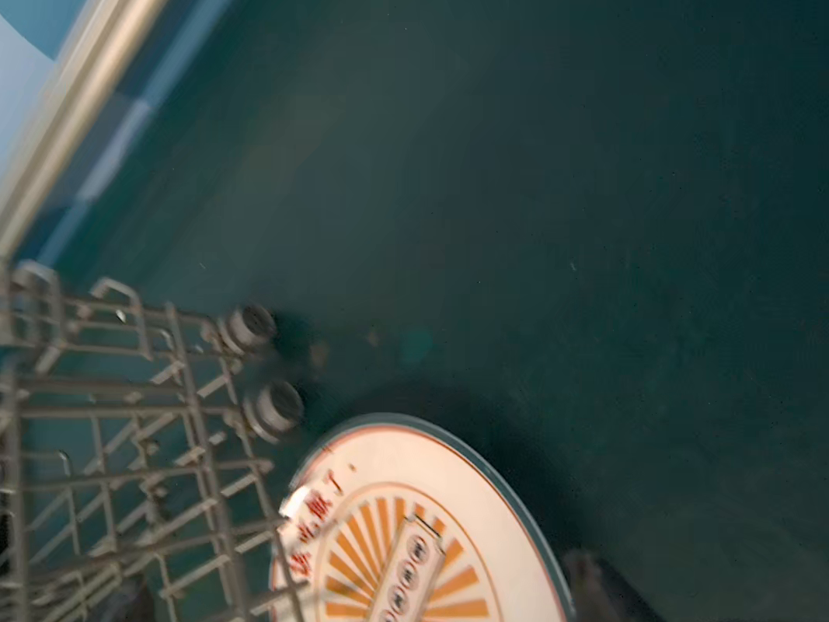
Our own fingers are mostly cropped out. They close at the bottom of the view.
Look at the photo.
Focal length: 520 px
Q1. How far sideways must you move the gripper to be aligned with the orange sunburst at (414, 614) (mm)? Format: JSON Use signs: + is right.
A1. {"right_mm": 32}

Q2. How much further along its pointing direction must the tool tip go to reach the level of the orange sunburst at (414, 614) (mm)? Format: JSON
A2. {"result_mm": 90}

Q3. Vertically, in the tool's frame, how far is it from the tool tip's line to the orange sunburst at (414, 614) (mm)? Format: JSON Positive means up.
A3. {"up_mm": -140}

